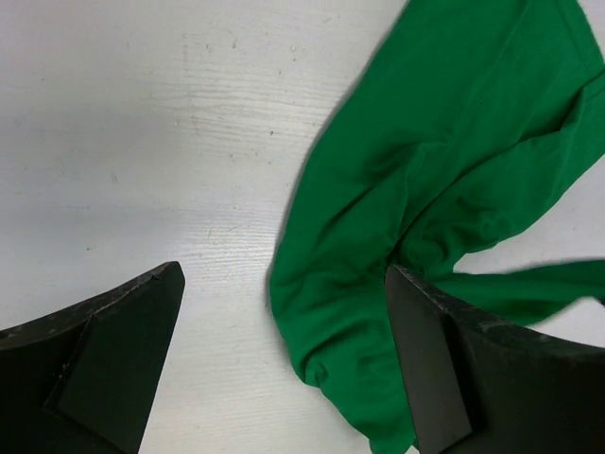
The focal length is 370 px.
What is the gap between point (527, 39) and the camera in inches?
12.43

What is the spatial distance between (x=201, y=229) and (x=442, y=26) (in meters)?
0.243

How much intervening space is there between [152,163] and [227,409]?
0.218 metres

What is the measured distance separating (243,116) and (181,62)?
5.2 centimetres

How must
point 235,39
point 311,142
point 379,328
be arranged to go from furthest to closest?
point 379,328
point 311,142
point 235,39

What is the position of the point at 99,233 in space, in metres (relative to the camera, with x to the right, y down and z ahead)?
(-0.134, 0.002, 0.252)

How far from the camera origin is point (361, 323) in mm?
308

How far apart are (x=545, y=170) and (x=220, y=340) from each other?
33.1 cm

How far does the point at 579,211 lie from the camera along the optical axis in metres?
0.400

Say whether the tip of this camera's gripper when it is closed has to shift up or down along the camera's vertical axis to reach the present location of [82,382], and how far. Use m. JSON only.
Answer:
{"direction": "down", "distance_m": 0.017}

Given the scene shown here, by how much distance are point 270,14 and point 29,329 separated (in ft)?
0.794

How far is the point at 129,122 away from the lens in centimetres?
24.0

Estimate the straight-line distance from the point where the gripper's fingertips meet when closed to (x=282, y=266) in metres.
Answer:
0.149

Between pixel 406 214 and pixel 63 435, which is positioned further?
pixel 406 214

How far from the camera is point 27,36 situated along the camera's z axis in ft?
0.696

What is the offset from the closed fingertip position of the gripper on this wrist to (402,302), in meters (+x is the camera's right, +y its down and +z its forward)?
(0.042, 0.008, -0.023)

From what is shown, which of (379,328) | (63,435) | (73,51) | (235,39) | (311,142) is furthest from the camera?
(379,328)

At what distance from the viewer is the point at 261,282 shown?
30.1 centimetres

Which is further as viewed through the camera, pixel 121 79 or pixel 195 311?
pixel 195 311

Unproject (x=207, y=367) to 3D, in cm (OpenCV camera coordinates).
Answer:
(-7.3, 11.3, 30.6)

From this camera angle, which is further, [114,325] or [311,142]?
[311,142]

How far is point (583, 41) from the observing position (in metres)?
0.333

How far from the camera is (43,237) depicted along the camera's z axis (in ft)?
0.794

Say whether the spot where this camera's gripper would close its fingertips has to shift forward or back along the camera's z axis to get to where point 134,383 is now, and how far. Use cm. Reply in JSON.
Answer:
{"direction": "back", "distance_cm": 4.1}

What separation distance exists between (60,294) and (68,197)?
0.069 m

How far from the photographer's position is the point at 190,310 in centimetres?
28.8

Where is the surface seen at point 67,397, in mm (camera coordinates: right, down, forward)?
(-48, 35, 77)
